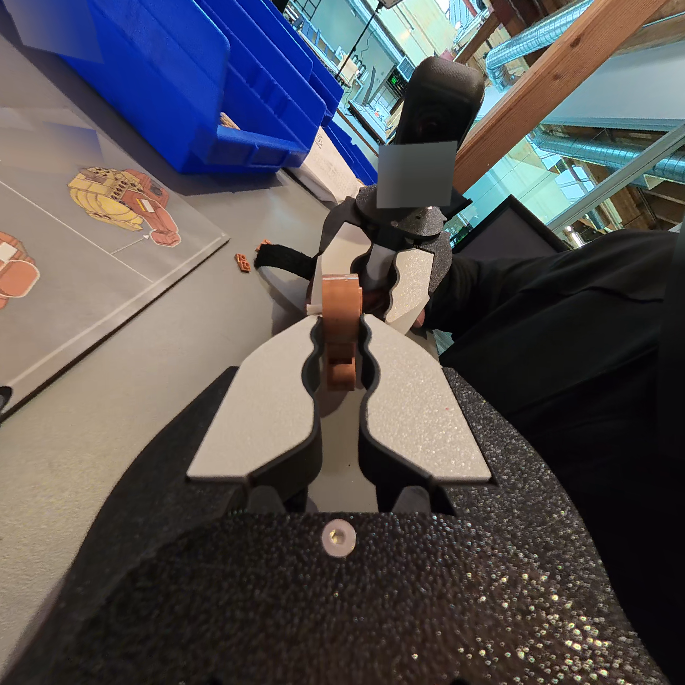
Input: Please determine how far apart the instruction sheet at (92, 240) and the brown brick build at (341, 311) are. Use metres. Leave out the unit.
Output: 0.144
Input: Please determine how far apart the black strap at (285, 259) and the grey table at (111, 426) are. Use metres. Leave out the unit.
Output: 0.181
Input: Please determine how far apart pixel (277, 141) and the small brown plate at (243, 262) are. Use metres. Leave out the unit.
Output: 0.173
